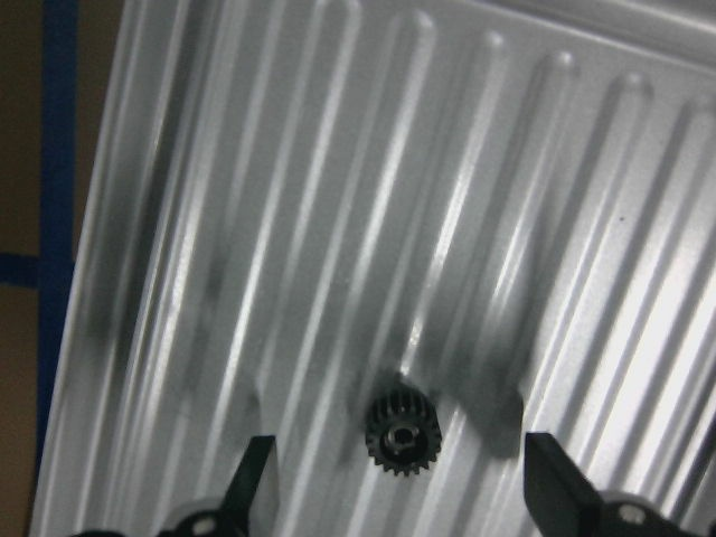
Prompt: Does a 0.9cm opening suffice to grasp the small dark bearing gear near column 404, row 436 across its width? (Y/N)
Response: N

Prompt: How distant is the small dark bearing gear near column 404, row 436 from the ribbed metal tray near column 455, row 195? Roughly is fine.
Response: 7cm

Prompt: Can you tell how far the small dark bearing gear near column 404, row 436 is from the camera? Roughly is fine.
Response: 15cm

